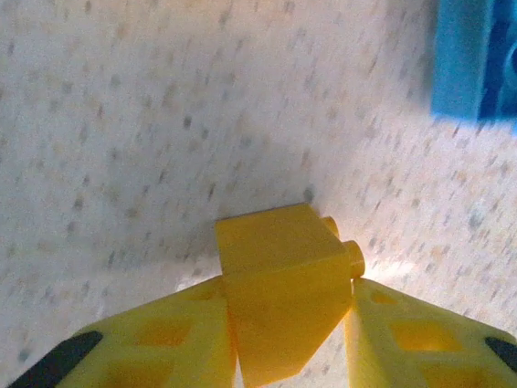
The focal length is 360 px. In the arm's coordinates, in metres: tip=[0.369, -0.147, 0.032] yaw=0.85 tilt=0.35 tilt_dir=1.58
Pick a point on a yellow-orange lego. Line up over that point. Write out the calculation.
Yellow-orange lego: pixel (282, 287)
Spot straight below the gripper: (291, 298)
Gap right in the image: about -0.006 m
Gap up in the image: about 0.012 m
Image right, in the arm's axes = (cos(yaw), sin(yaw)) = (cos(0.85), sin(0.85)) = (0.660, 0.751)
Image up, in the arm's axes = (-sin(yaw), cos(yaw)) = (-0.751, 0.660)
Move = gap right * image right + gap up * image up = -0.006 * (0.660, 0.751) + 0.012 * (-0.751, 0.660) = (-0.013, 0.003) m
Target = tip + move = (0.369, -0.147) + (-0.013, 0.003) = (0.356, -0.144) m
Length of the move = sqrt((-0.013)^2 + 0.003^2) = 0.013 m
Lined up before the move (within 0.02 m)? 0.013 < 0.02, so yes
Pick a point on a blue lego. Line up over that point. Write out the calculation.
Blue lego: pixel (510, 41)
Spot straight below the gripper: (291, 298)
Gap right in the image: about 0.055 m
Gap up in the image: about 0.065 m
Image right, in the arm's axes = (cos(yaw), sin(yaw)) = (cos(0.85), sin(0.85)) = (0.660, 0.751)
Image up, in the arm's axes = (-sin(yaw), cos(yaw)) = (-0.751, 0.660)
Move = gap right * image right + gap up * image up = 0.055 * (0.660, 0.751) + 0.065 * (-0.751, 0.660) = (-0.013, 0.084) m
Target = tip + move = (0.369, -0.147) + (-0.013, 0.084) = (0.356, -0.063) m
Length of the move = sqrt((-0.013)^2 + 0.084^2) = 0.085 m
Lined up before the move (within 0.02 m)? 0.085 >= 0.02, so no
